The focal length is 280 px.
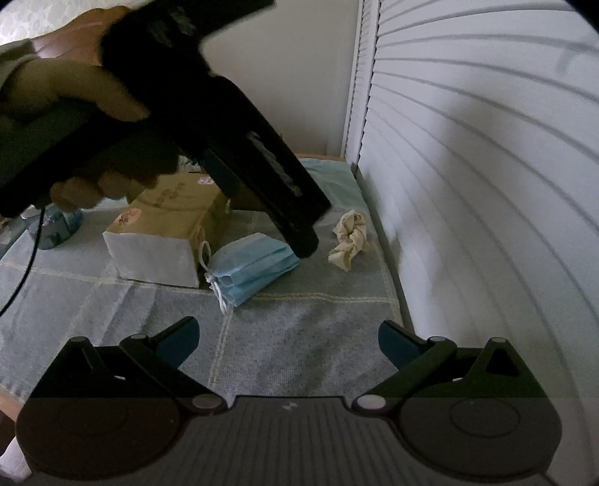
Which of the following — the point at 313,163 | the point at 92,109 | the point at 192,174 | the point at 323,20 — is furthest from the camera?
the point at 323,20

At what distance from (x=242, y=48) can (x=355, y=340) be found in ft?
3.343

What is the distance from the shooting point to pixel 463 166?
0.548 feet

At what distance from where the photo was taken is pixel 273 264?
25.0 centimetres

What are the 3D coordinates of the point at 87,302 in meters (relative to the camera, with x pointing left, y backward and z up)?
(0.204, -0.226, -0.047)

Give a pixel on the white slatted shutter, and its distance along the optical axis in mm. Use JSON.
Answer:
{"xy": [468, 157], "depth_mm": 159}

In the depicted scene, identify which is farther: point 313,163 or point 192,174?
point 313,163

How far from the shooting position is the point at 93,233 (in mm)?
315

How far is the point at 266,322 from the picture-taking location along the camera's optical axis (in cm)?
22.6

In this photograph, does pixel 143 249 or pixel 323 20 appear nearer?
pixel 143 249

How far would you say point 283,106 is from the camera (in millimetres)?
931

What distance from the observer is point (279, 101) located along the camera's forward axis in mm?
918

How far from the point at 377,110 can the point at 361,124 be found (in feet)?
0.329

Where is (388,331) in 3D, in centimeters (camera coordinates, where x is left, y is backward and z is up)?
(-4.6, -12.1, -3.5)

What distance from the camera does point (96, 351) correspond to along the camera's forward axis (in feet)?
0.218

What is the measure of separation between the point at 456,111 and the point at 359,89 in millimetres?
675

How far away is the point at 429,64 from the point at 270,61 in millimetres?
823

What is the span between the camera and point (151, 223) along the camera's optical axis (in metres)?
0.228
